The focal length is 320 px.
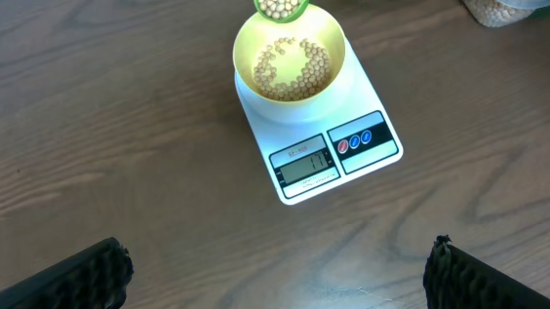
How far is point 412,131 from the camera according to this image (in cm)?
37.8

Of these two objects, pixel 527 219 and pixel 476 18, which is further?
pixel 476 18

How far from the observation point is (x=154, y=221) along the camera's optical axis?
0.38 meters

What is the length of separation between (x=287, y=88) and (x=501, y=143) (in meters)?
0.26

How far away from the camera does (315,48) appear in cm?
36.8

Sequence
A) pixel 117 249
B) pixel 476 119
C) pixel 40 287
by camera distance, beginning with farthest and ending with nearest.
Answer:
pixel 476 119 → pixel 117 249 → pixel 40 287

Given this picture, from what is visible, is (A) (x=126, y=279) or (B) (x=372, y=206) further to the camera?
(B) (x=372, y=206)

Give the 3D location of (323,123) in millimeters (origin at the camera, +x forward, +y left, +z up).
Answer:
(368, -56, 36)

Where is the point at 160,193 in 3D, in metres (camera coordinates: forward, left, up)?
(0.392, 0.141, -0.048)

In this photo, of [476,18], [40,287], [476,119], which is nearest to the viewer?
[40,287]

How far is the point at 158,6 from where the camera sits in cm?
46.3

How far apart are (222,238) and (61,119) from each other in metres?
0.28

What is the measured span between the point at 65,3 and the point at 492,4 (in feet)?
1.95

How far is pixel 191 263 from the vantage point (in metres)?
0.37

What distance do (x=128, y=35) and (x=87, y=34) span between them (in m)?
0.07

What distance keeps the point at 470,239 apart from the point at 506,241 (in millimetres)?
38

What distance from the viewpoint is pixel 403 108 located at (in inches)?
15.21

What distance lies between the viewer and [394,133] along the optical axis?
36.3 centimetres

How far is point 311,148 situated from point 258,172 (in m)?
0.07

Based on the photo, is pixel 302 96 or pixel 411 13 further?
pixel 411 13

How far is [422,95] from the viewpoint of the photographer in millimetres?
388

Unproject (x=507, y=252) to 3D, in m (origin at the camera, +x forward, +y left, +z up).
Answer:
(0.335, -0.250, -0.106)

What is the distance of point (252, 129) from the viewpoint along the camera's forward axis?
40.0cm
